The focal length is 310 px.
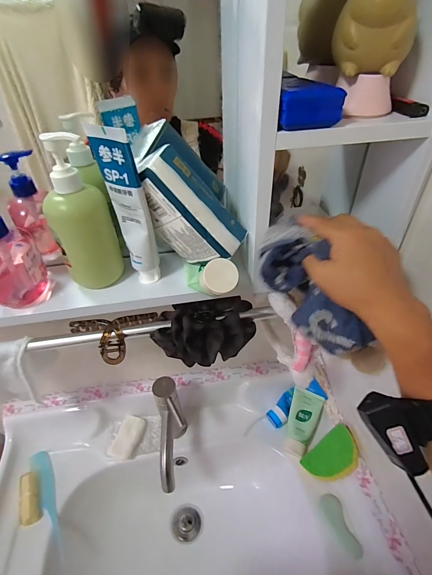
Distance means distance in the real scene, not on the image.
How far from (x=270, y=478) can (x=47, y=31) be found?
79.39 inches

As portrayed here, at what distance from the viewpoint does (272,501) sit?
63.8cm

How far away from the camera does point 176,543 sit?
0.678 meters

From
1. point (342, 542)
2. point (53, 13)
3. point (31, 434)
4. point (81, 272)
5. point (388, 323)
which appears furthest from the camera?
point (53, 13)

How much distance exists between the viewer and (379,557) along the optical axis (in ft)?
1.715

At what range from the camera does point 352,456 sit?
23.69 inches

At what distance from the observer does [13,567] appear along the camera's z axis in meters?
0.539

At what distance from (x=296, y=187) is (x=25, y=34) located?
1590 mm

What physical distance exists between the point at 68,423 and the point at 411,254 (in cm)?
72.2

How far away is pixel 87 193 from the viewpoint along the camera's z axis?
35.4 cm

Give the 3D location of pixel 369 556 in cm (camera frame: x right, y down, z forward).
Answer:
(26.0, 45.6, 53.1)

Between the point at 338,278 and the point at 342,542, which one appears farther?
the point at 342,542

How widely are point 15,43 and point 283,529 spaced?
6.894 ft

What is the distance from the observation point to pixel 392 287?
283mm

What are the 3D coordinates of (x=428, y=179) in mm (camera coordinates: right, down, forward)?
(249, -127, 362)

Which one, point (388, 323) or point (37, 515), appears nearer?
point (388, 323)

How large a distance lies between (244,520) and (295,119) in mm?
743

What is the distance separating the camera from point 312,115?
28.9cm

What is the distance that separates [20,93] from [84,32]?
1.434ft

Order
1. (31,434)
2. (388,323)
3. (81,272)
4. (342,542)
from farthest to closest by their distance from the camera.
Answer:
(31,434), (342,542), (81,272), (388,323)

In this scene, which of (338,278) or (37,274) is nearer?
(338,278)

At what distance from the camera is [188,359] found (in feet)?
1.424

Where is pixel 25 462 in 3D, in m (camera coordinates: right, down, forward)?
(-0.393, 0.361, 0.646)
